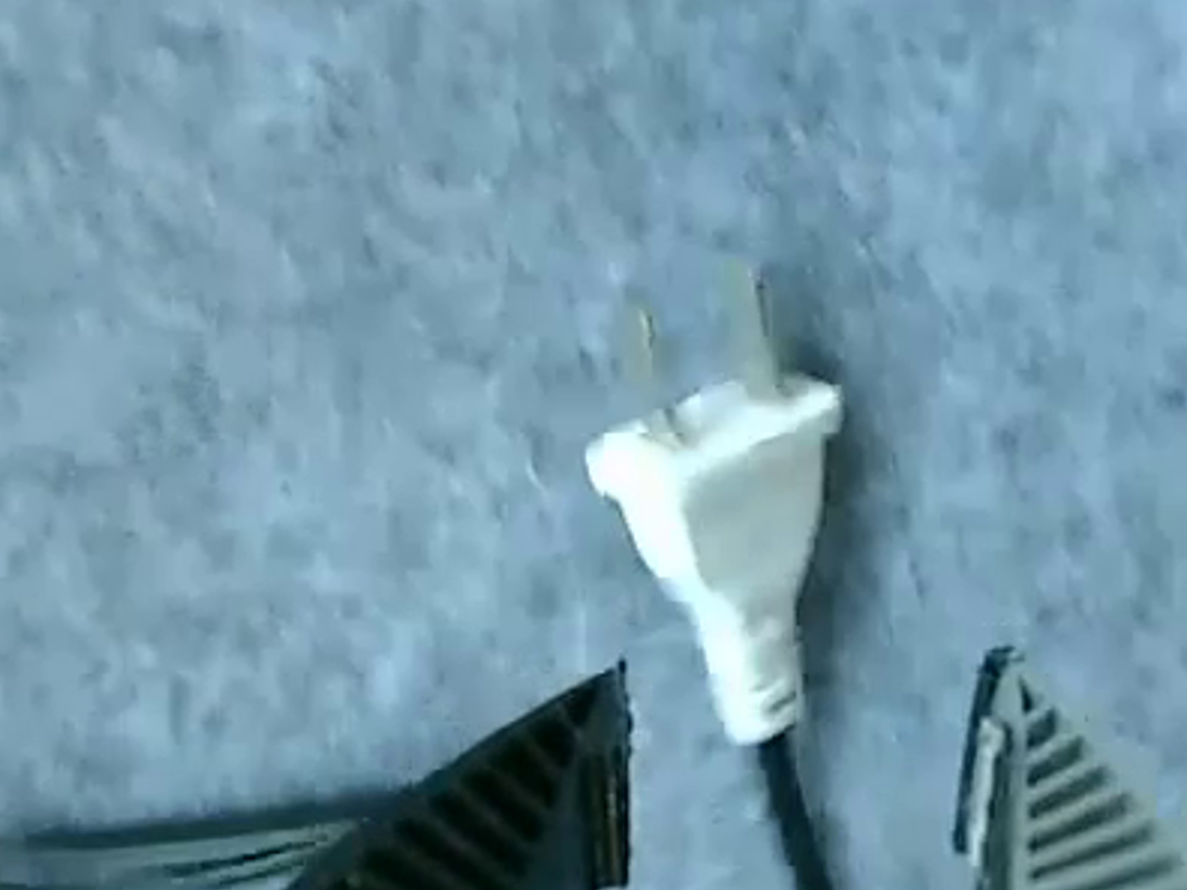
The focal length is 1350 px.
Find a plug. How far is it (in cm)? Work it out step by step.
Position in the image: (716, 470)
Endpoints: (640, 559), (822, 460)
Apparent size = sqrt((822 - 640)^2 + (559 - 460)^2) = 207 px
Real size: about 2.2 cm
Depth = focal length * real size / apparent size = 1350 * 2.2 / 207 = 14.3 cm
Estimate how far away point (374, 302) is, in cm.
14.1
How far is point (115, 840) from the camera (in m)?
0.17
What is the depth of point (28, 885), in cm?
17.6
